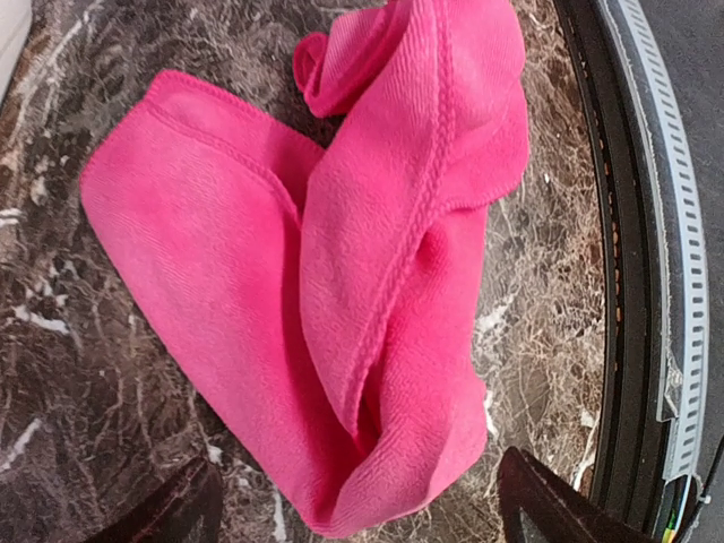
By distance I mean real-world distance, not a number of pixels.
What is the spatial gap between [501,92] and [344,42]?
0.218 ft

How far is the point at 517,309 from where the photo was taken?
19.0 centimetres

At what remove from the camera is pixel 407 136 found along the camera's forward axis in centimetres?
12.1

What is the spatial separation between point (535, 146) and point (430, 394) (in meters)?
0.166

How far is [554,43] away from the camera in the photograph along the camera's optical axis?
0.219m

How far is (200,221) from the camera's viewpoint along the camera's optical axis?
154mm

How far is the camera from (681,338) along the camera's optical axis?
206mm

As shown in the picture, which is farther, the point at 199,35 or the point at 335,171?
the point at 199,35

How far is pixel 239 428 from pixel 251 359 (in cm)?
3.3

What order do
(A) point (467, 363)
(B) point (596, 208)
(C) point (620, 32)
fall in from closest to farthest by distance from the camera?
(A) point (467, 363), (B) point (596, 208), (C) point (620, 32)

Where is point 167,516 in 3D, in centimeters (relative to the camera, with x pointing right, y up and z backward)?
(-3.8, -5.0, -6.2)

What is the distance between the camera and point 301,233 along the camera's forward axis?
0.159 meters

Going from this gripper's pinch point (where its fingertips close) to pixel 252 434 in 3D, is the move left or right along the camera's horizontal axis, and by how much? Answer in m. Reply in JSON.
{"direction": "left", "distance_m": 0.044}

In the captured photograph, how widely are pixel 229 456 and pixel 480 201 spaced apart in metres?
0.166

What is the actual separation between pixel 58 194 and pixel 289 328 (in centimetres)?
14.7

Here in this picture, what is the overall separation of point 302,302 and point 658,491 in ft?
0.969

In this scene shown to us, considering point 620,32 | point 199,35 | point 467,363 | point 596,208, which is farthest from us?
point 620,32

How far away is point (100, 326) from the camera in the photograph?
0.525ft

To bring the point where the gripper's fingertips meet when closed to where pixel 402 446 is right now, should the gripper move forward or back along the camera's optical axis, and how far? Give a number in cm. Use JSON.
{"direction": "forward", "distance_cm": 2.1}

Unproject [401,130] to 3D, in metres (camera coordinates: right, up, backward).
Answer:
(0.016, 0.047, -0.122)

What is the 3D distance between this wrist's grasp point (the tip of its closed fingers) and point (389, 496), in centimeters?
3.4

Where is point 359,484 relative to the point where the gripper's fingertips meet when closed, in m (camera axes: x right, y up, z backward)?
(0.000, -0.018, -0.027)

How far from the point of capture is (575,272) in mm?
198

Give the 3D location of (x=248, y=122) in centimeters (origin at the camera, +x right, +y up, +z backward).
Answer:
(-5.0, 7.2, -17.3)

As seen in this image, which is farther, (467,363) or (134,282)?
(134,282)

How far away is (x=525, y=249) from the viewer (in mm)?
195

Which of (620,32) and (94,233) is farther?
(620,32)
